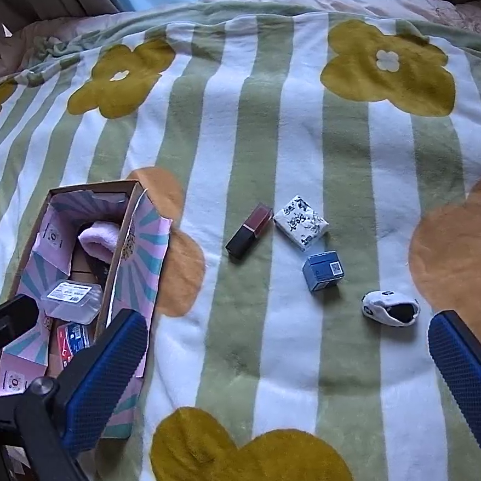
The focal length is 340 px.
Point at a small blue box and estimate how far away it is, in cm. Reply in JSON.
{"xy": [322, 270], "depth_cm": 37.5}
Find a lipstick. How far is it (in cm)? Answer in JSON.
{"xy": [250, 231], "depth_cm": 42.2}
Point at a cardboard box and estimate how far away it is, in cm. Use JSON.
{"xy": [52, 258], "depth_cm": 38.3}
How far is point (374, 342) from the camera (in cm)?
35.7
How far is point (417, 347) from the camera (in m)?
0.345
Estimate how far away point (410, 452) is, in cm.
25.8
